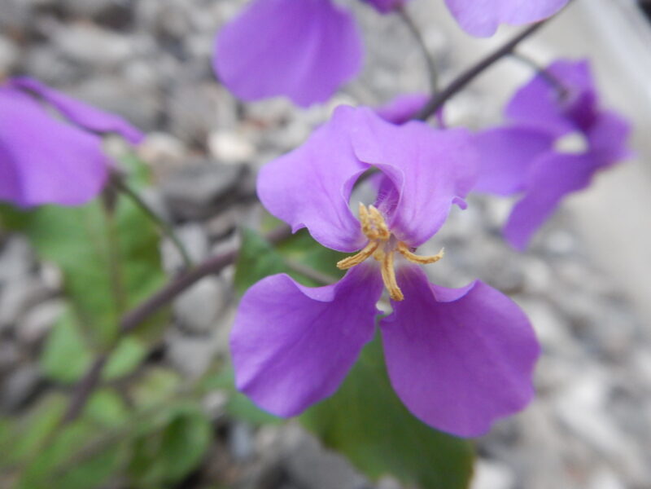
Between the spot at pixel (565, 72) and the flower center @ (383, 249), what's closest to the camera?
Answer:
The flower center @ (383, 249) sits closer.
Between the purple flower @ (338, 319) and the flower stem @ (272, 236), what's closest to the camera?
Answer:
The purple flower sits closer.
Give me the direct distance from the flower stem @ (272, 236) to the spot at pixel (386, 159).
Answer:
1.1 inches or so.
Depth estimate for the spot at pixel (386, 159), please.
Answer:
Looks like 3.2 inches.
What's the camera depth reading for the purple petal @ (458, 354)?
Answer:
3.3 inches.
